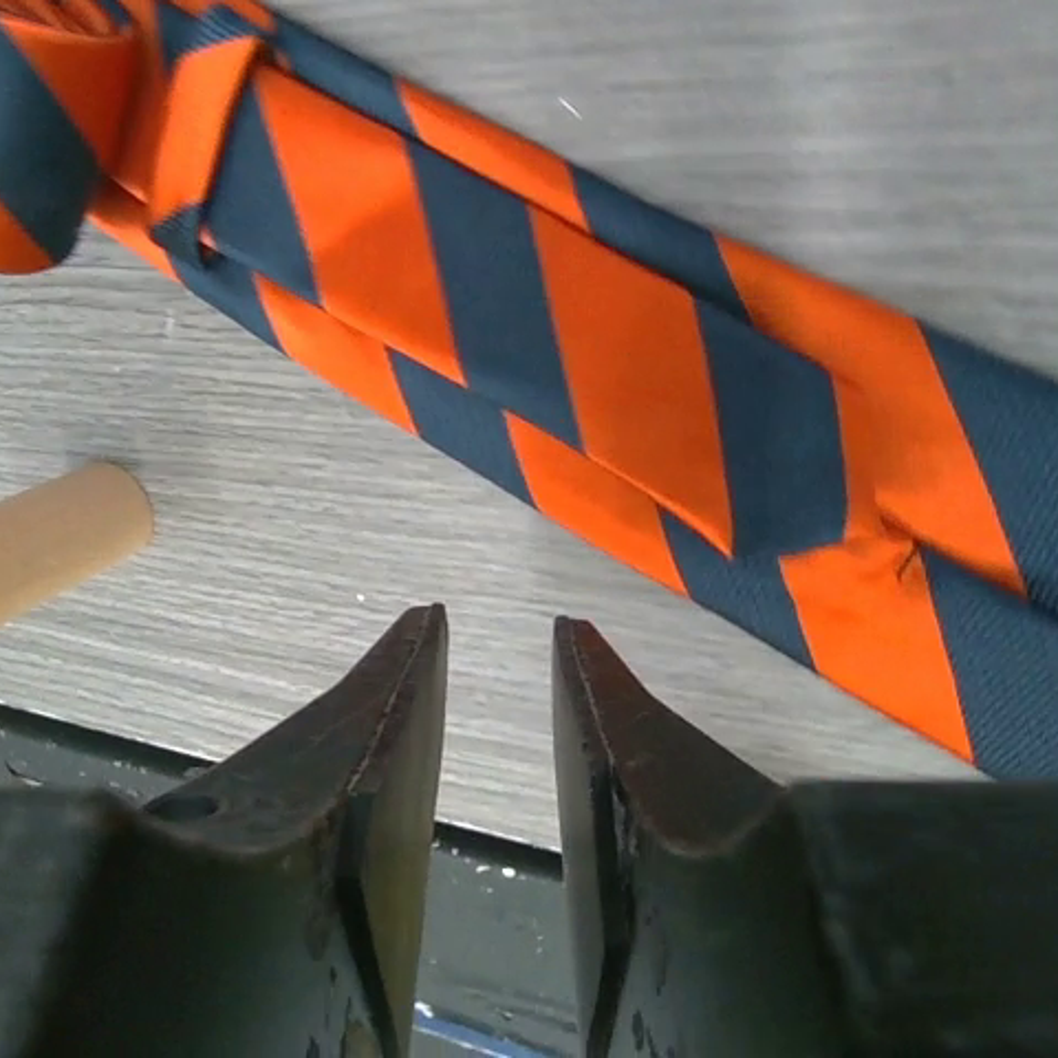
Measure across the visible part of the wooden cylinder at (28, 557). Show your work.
Actual span: about 2.3 cm
Opposite edges: (5, 501), (46, 598)
Span in the image = sqrt((46 - 5)^2 + (598 - 501)^2) = 105 px
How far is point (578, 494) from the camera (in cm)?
18.0
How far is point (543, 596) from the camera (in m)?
0.198
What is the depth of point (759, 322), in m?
0.159
